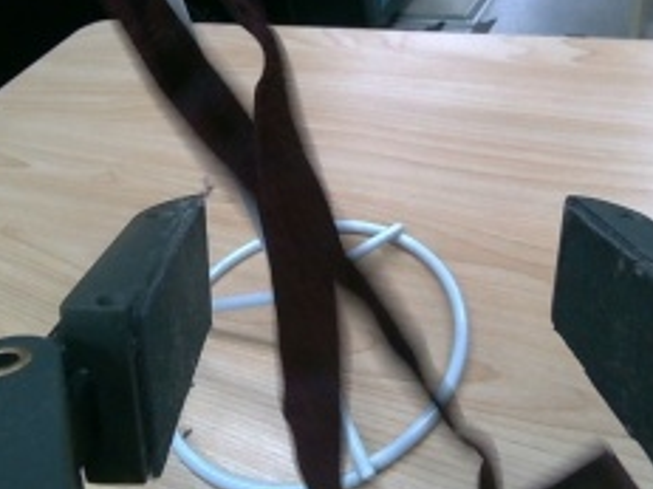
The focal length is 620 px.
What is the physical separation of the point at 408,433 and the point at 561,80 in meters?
0.230

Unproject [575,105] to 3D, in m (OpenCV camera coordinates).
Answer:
(0.136, -0.076, 0.329)

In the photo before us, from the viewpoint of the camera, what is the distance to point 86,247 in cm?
34.6

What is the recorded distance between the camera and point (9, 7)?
89.1cm

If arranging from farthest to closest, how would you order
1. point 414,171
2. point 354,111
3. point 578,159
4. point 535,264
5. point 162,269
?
point 354,111 → point 414,171 → point 578,159 → point 535,264 → point 162,269

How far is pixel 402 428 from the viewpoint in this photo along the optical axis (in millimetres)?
228

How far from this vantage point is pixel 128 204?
364 mm

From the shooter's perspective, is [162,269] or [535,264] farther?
[535,264]

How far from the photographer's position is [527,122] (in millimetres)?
329

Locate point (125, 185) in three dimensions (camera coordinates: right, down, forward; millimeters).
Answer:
(-123, -37, 379)

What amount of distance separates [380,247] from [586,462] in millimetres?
128

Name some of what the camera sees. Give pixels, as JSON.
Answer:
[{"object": "bow tie strap", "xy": [284, 196]}]

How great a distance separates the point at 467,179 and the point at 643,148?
86 mm

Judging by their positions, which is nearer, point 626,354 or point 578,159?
point 626,354

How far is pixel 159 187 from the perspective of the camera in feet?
1.209

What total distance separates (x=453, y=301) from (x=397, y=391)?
1.76 inches

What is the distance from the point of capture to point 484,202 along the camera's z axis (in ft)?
0.974

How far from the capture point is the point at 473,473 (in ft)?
0.699
